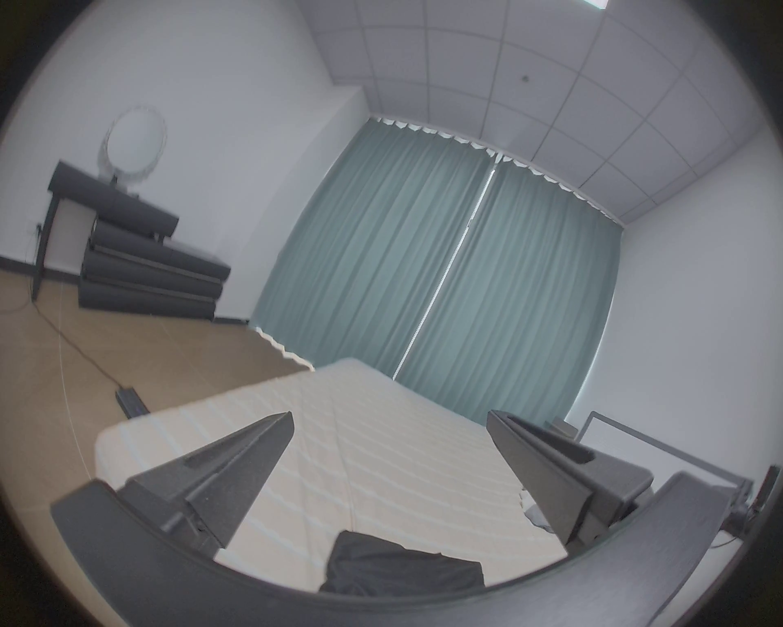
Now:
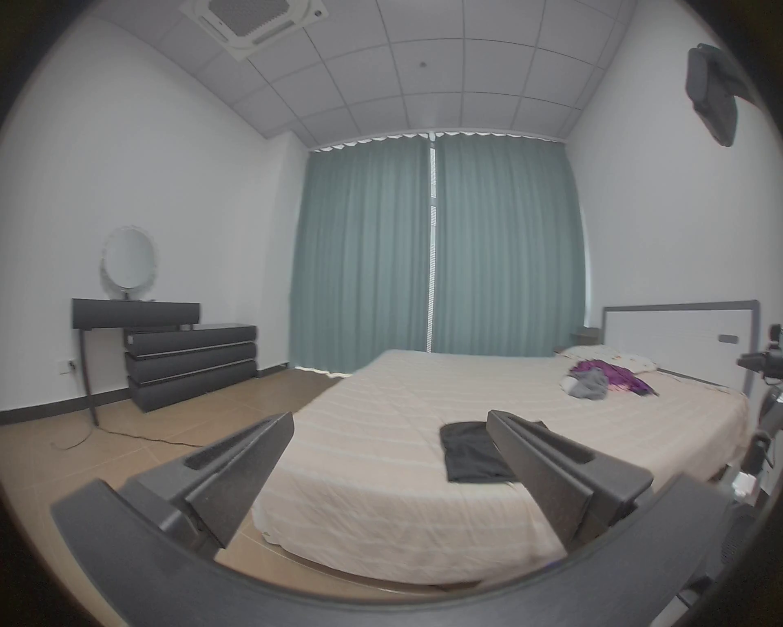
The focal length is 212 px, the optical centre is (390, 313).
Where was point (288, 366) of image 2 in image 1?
[247, 324]
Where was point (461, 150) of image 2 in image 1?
[521, 184]
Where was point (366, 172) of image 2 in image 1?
[416, 162]
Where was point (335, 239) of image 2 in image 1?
[352, 215]
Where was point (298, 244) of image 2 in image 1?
[313, 204]
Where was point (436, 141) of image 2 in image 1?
[500, 164]
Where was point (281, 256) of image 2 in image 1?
[289, 208]
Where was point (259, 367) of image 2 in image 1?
[217, 313]
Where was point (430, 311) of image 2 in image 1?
[415, 335]
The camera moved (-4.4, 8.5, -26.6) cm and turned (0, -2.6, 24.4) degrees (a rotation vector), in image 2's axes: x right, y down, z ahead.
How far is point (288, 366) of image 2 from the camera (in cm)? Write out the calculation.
In image 1: (247, 324)
Lens distortion: too large to triangulate
Depth by eye ≈ 239.9 cm
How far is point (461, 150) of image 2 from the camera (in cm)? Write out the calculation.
In image 1: (521, 184)
Lens distortion: too large to triangulate
Depth by eye ≈ 195.9 cm
